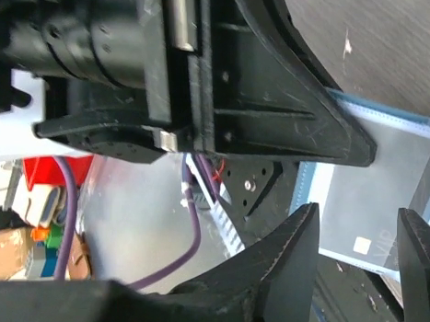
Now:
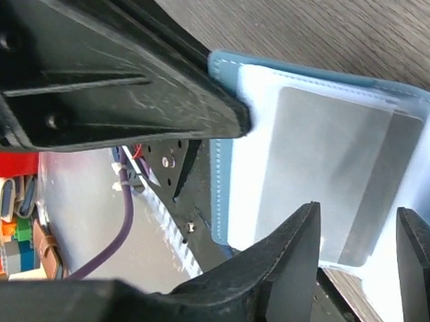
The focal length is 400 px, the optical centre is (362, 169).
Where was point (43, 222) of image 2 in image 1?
[79, 231]
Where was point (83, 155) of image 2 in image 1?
[146, 173]
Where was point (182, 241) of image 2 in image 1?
hidden
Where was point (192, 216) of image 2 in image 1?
[263, 233]
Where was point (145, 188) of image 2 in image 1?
[212, 207]
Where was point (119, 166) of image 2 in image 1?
[187, 185]
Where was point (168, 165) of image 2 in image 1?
[249, 188]
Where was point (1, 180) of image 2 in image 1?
[49, 187]
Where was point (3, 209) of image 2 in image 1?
[43, 214]
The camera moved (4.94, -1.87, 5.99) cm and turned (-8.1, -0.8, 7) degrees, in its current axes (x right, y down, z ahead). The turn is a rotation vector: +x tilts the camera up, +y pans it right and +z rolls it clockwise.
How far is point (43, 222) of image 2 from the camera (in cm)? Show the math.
Same point in image 1: (79, 231)
Lens distortion: small
Without the rotation = (79, 231) rotated by (8.1, 0.8, -7) degrees = (98, 206)
Disparity in x = 98 - 43 = 55 px
Pixels from centre = 98 - 362 = -264 px
Depth = (focal length · move right - pixels from centre · move ahead) / disparity = (400 · 4.94 - (-264) · 5.99) / 55 = (1976 - (-1581.36)) / 55 = 3557.36 / 55 = 64.7 cm
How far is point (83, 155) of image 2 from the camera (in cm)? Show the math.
Same point in image 1: (146, 173)
Lens distortion: small
Without the rotation = (146, 173) rotated by (8.1, 0.8, -7) degrees = (151, 142)
Disparity in x = 151 - 83 = 68 px
Pixels from centre = 151 - 362 = -211 px
Depth = (focal length · move right - pixels from centre · move ahead) / disparity = (400 · 4.94 - (-211) · 5.99) / 68 = (1976 - (-1263.89)) / 68 = 3239.89 / 68 = 47.6 cm
